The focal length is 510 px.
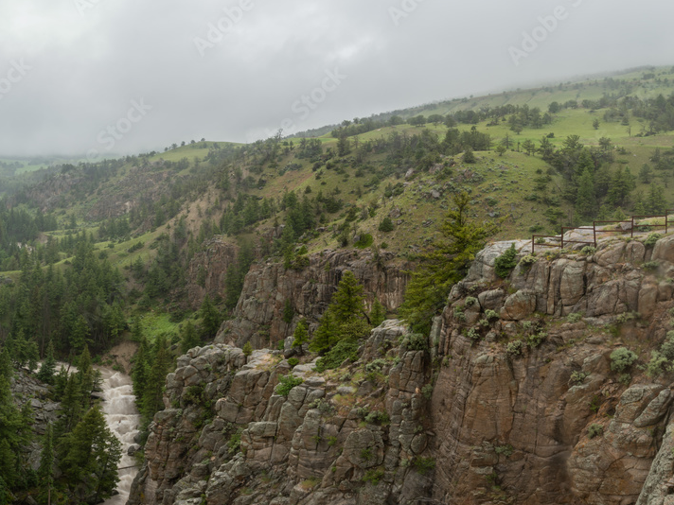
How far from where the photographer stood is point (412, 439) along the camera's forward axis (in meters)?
31.5

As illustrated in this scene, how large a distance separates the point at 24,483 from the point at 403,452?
5354 centimetres

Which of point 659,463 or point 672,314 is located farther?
point 672,314

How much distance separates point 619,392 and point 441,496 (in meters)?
11.7

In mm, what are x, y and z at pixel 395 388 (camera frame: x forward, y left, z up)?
(33085, -3770, -8776)

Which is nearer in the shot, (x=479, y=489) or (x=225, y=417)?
(x=479, y=489)

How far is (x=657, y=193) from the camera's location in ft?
255

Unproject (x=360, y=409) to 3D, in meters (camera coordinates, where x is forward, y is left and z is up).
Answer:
(33.81, -1.54, -10.39)

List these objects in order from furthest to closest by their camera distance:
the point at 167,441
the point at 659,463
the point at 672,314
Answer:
the point at 167,441 → the point at 672,314 → the point at 659,463

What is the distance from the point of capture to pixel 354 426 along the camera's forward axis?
3394cm

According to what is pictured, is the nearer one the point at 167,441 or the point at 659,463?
the point at 659,463

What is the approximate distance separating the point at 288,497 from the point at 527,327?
1976 cm

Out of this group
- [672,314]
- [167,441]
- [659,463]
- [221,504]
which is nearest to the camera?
[659,463]

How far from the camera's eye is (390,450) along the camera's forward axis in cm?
3199

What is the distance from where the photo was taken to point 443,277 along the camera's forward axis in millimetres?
35844

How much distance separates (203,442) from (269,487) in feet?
30.1

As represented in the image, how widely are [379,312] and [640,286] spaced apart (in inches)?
1328

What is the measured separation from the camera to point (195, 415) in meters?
45.8

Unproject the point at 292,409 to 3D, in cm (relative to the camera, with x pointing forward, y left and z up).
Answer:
(3723, 317, -1142)

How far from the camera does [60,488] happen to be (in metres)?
60.2

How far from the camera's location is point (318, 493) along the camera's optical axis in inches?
1291

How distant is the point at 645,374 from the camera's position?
22.7 metres

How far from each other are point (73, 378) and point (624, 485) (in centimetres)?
7292
